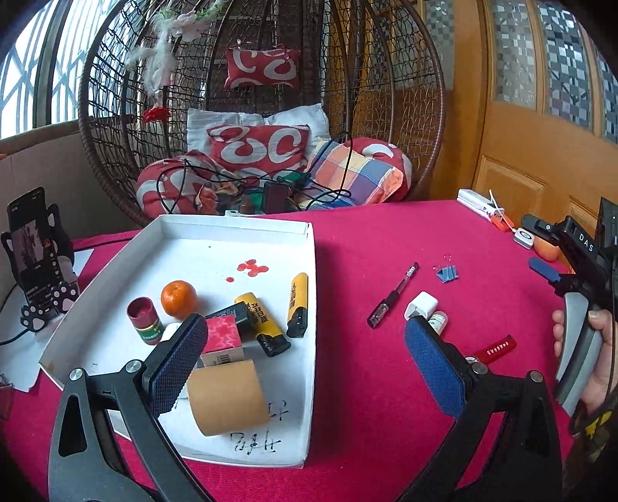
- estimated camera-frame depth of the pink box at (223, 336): 0.16 meters
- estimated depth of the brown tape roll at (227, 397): 0.12 meters
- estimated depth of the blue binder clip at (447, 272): 0.30 meters
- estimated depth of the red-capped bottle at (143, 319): 0.17 meters
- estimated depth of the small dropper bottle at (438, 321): 0.22 meters
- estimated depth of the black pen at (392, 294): 0.27 meters
